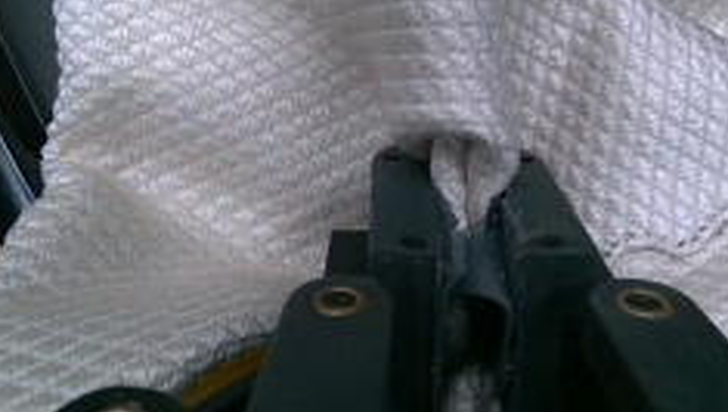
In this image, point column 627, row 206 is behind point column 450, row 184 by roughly 2.4 cm.
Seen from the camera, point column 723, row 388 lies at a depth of 6.0 cm.
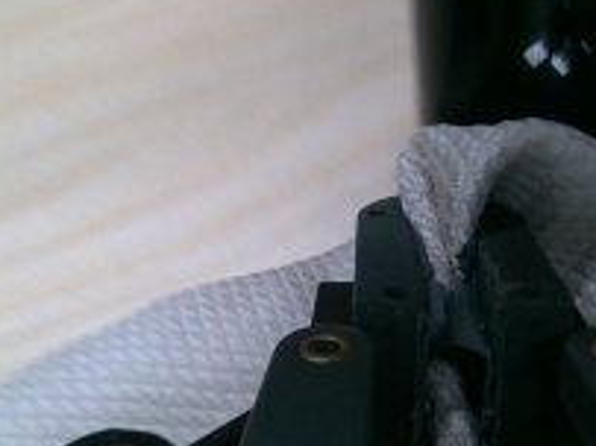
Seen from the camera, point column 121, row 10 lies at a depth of 19.2 cm.
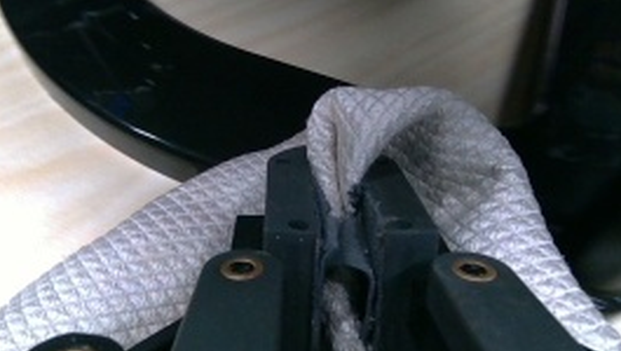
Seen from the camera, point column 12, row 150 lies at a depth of 13.5 cm.
